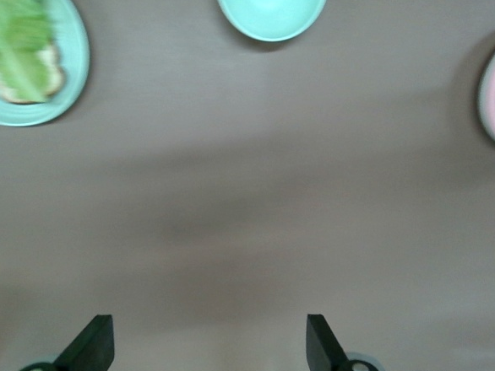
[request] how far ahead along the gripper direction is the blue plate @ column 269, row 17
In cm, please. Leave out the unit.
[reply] 30.0
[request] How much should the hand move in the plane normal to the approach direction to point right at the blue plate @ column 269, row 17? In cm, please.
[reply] 6.0 to the right, then 28.2 up
